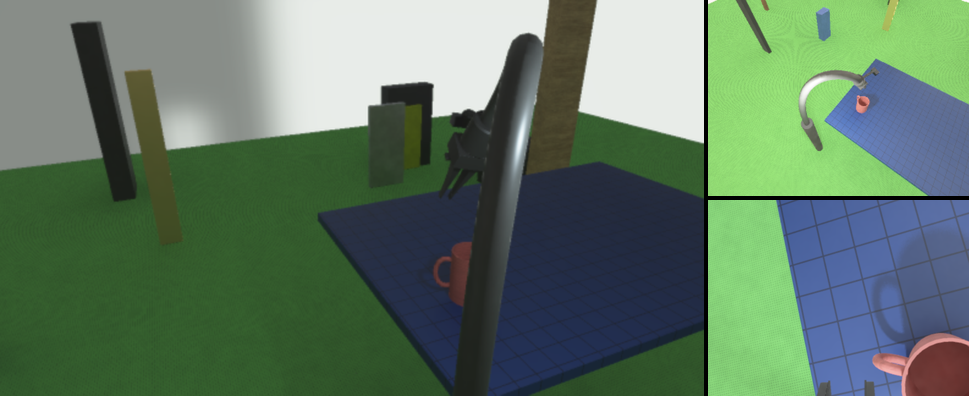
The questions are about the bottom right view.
finger-to-mug @ x=948, y=383 gap: 0.240 meters
